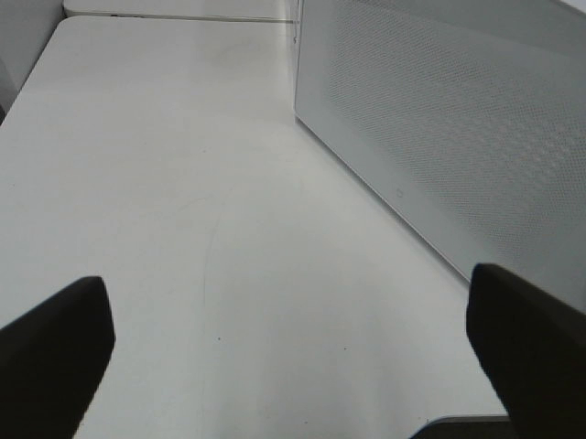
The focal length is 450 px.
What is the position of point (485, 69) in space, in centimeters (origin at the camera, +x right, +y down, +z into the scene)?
(12.9, -8.6, 30.2)

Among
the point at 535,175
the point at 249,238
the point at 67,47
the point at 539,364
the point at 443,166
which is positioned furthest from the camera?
the point at 67,47

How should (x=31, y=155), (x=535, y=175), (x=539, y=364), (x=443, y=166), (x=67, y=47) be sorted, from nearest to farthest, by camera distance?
(x=539, y=364), (x=535, y=175), (x=443, y=166), (x=31, y=155), (x=67, y=47)

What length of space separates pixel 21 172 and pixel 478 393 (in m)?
0.48

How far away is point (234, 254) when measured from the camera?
417 millimetres

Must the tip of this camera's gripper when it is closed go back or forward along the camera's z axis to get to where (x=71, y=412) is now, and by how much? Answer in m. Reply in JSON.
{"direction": "back", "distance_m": 0.019}

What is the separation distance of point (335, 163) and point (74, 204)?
0.27 m

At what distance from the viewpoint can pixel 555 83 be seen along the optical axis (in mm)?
265

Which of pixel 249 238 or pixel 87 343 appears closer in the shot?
pixel 87 343

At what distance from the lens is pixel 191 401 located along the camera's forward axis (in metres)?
0.33

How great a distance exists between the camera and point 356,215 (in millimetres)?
455

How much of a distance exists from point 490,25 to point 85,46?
0.56m

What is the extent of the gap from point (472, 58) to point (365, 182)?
0.19 meters

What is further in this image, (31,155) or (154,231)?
(31,155)

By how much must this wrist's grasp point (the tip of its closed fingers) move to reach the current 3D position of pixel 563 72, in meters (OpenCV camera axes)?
(0.154, -0.104, 0.138)

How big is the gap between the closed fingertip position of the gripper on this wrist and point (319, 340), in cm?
25.8

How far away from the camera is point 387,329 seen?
0.37 metres

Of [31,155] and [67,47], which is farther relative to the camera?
[67,47]

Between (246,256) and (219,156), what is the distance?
140mm

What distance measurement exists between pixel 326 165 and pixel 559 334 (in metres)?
0.42

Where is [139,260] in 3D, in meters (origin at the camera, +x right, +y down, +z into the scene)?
(-0.137, 0.055, 0.409)

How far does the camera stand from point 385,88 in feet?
1.29

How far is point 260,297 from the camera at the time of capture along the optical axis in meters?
0.39

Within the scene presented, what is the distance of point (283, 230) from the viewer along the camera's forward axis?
439mm

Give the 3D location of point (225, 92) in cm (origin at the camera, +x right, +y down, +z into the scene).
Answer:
(-8.5, -13.8, 58.6)

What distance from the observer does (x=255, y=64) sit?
633 millimetres

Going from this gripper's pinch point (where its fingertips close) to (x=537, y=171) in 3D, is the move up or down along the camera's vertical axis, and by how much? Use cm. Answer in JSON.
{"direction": "up", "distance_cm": 5.0}
